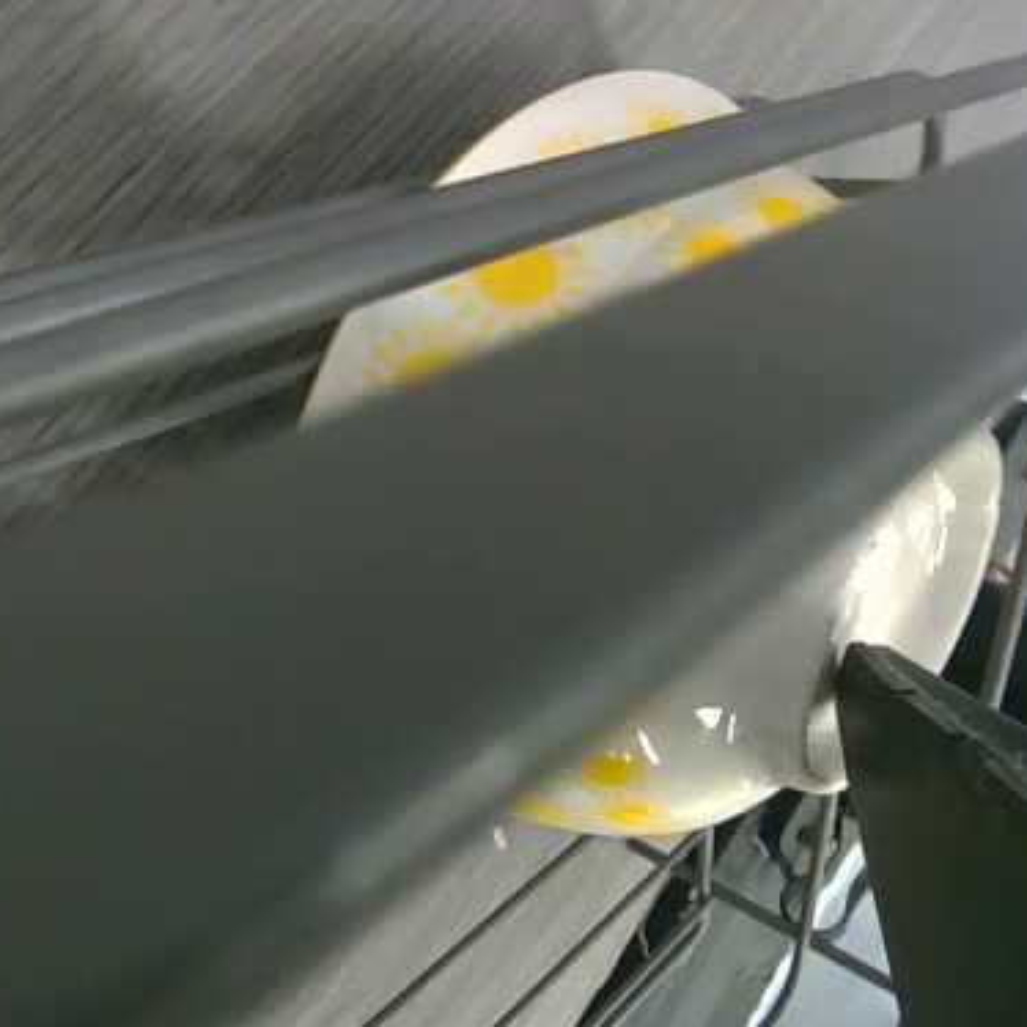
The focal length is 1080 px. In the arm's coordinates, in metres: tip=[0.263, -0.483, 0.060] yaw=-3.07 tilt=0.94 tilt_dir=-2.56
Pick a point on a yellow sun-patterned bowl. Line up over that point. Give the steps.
Yellow sun-patterned bowl: pixel (742, 726)
Where the gripper would land: (560, 643)
Offset right in the image ≈ -0.003 m
Offset up in the image ≈ 0.003 m
Image right, in the arm's axes = (cos(yaw), sin(yaw)) = (cos(-3.07), sin(-3.07)) = (-0.997, -0.072)
Image up, in the arm's axes = (-sin(yaw), cos(yaw)) = (0.072, -0.997)
Move = offset right * image right + offset up * image up = -0.003 * (-0.997, -0.072) + 0.003 * (0.072, -0.997) = (0.003, -0.003) m
New position = tip + move = (0.263, -0.483) + (0.003, -0.003) = (0.266, -0.486) m
Length of the move = sqrt(0.003^2 + (-0.003)^2) = 0.004 m
Lined up already (within 0.02 m)? 0.004 < 0.02, so yes
